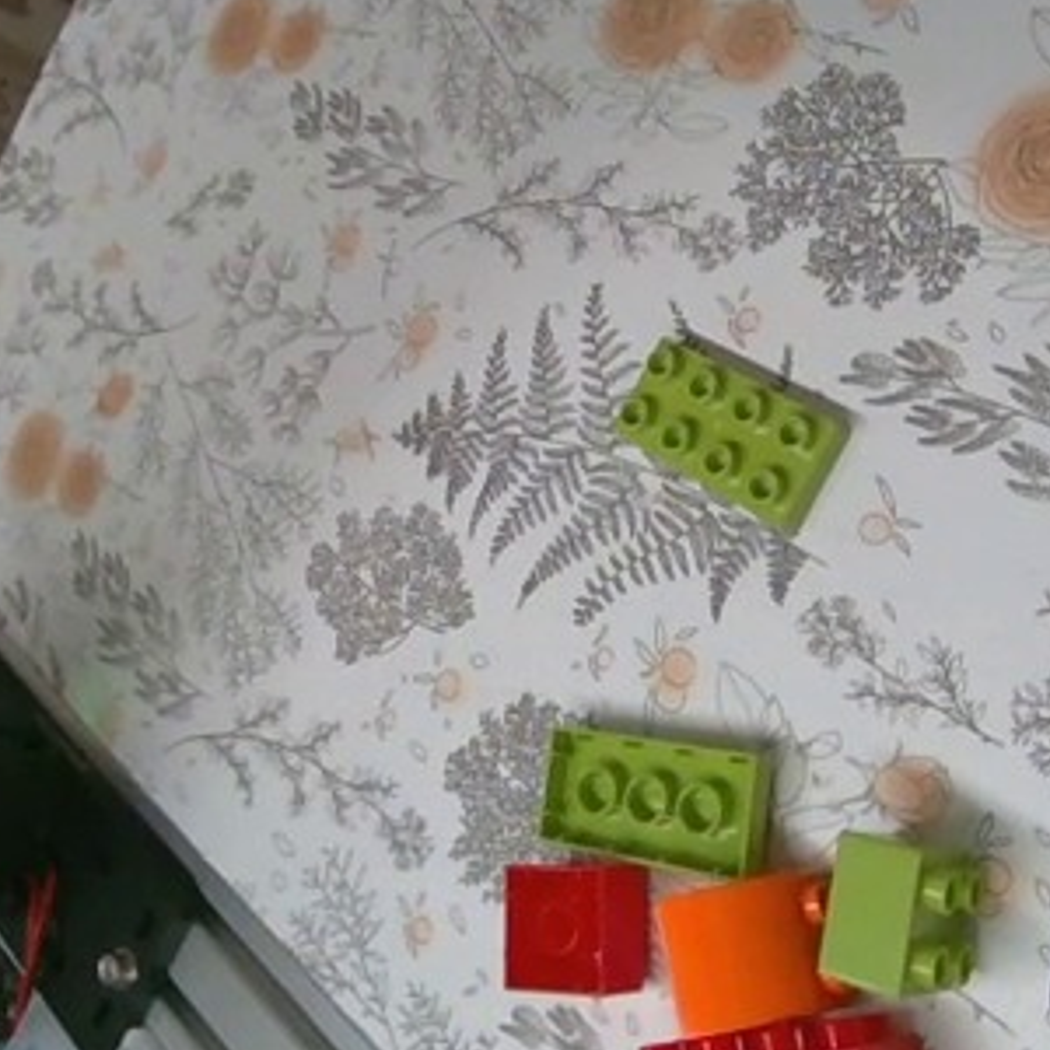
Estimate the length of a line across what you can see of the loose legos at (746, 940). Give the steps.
True size: about 3.1 cm
Edge pixels: (736, 883), (761, 1024)
Size in the image = sqrt((761 - 736)^2 + (1024 - 883)^2) = 143 px
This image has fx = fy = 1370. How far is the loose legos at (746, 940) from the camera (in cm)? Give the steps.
Depth = focal length * true size / size in the image = 1370 * 3.1 / 143 = 29.7 cm
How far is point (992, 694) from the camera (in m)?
0.322
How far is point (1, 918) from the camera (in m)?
0.501
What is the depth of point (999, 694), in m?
0.321
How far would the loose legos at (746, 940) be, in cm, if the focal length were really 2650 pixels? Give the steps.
Depth = focal length * true size / size in the image = 2650 * 3.1 / 143 = 57.4 cm
